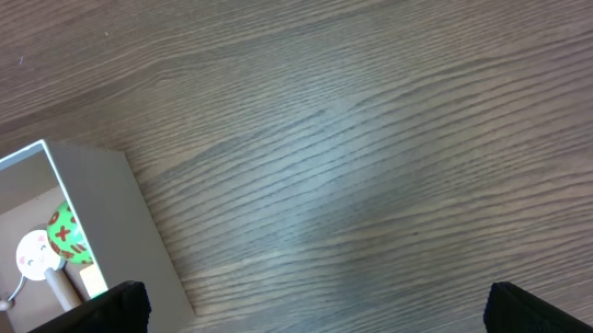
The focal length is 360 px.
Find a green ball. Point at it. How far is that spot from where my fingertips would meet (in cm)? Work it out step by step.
Where the fingertips would meet: pixel (310, 303), depth ≈ 9.5 cm
Green ball: pixel (67, 240), depth ≈ 29.8 cm
Forward = object depth - fingertip depth = 29.8 - 9.5 = 20.3 cm
Right of the fingertips ≈ -20.6 cm
Down from the fingertips ≈ 2.3 cm
Total distance = sqrt(forward^2 + right^2 + down^2) = sqrt(20.3^2 + (-20.6)^2 + 2.3^2) = 29.0 cm
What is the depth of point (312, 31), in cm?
35.8
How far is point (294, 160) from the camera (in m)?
0.354
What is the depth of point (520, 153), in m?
0.339
